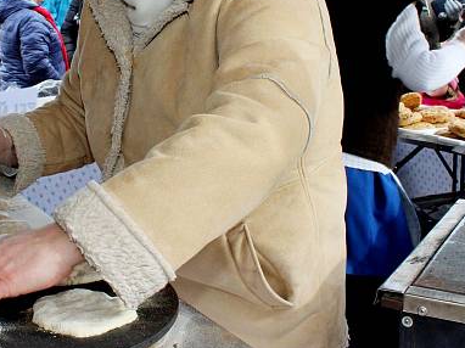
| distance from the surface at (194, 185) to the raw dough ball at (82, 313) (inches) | 7.9 |
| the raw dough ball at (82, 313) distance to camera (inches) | 45.8 |
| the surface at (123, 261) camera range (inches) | 43.5 |
